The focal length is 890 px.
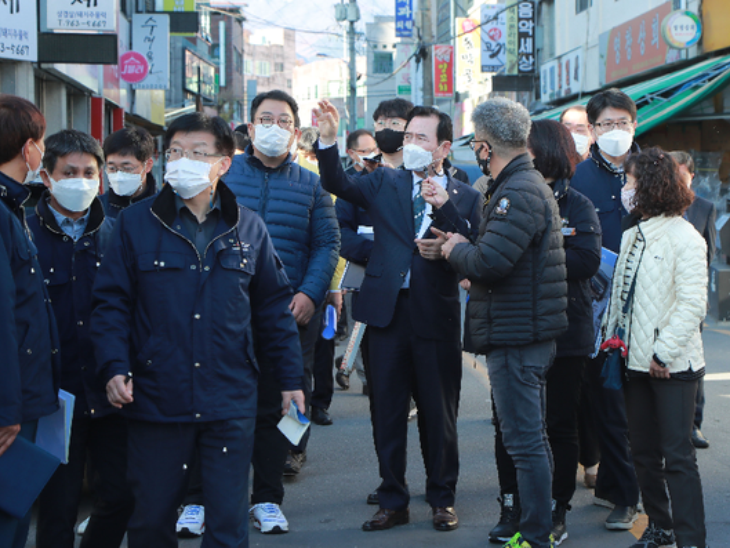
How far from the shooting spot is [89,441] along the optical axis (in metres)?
4.02

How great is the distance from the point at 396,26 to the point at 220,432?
43.5 metres

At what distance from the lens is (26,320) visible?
3.34 meters

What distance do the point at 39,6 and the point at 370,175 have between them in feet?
30.1

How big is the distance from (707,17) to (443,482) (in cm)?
1347

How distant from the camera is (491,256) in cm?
405

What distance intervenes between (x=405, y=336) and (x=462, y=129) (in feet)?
113

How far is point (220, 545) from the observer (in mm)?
3451

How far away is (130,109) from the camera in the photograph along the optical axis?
2324cm

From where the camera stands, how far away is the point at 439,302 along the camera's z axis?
16.1ft

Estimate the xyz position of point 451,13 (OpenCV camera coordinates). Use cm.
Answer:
(373, -1120, 3814)

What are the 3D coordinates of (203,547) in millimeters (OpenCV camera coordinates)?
(-642, 1087, 3529)

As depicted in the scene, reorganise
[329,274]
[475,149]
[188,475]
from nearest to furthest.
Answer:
[188,475] < [475,149] < [329,274]

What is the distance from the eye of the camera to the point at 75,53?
12.7m

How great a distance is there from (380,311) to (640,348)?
1.42 m

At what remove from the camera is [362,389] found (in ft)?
28.7

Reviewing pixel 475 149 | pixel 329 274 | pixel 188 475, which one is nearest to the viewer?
pixel 188 475

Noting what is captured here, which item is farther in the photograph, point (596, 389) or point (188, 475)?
point (596, 389)

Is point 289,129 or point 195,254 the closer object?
point 195,254

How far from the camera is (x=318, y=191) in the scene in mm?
5268

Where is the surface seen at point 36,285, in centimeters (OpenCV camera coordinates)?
(-126, 4, 341)

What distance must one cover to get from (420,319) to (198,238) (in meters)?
1.69

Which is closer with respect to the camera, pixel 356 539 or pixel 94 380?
pixel 94 380
